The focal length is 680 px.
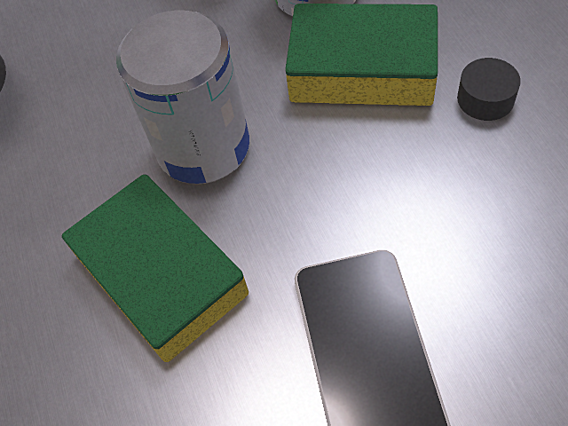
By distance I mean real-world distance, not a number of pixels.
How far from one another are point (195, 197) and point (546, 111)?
275mm

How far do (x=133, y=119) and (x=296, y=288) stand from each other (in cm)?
20.8

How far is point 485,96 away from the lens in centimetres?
50.5

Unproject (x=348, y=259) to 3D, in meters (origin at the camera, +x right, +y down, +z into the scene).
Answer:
(0.044, 0.032, 0.462)

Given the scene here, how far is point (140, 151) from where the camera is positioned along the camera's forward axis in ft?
1.762

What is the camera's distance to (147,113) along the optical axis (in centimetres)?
44.7

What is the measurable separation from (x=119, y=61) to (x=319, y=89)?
0.530ft

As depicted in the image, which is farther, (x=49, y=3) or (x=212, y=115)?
(x=49, y=3)

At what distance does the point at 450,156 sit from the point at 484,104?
0.151ft

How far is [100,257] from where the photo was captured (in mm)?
454

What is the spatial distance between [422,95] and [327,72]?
76 millimetres

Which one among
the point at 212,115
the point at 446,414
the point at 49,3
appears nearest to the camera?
the point at 446,414

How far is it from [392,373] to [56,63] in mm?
393

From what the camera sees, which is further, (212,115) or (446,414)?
(212,115)

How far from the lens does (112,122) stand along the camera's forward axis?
0.555 meters

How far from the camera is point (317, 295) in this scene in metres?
0.451

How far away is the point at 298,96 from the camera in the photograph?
0.539m

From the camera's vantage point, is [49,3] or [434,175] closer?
[434,175]

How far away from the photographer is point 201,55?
43.3 centimetres

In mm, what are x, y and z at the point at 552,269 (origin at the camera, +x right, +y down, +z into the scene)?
(179, 38, 454)

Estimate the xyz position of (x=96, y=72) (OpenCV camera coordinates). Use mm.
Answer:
(-161, -121, 586)

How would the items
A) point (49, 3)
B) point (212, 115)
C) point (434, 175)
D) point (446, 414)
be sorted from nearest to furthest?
point (446, 414)
point (212, 115)
point (434, 175)
point (49, 3)

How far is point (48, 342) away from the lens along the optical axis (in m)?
0.461
